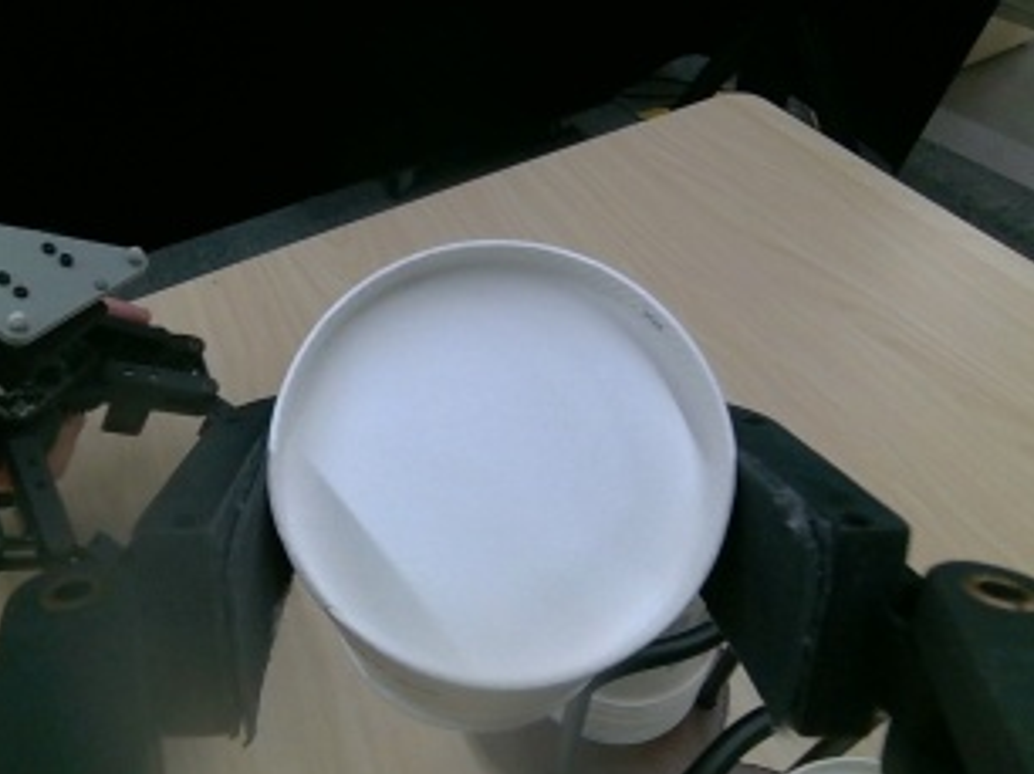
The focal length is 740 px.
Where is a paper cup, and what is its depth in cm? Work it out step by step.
Position in the image: (501, 437)
Edges: (316, 595), (683, 335)
Apparent size = √((683 - 316)² + (595 - 335)²) = 450 px
True size ≈ 5.2 cm
Distance = focal length · true size / apparent size = 740 · 5.2 / 450 = 8.6 cm
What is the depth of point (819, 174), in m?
0.490
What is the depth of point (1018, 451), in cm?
34.1
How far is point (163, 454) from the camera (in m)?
0.407
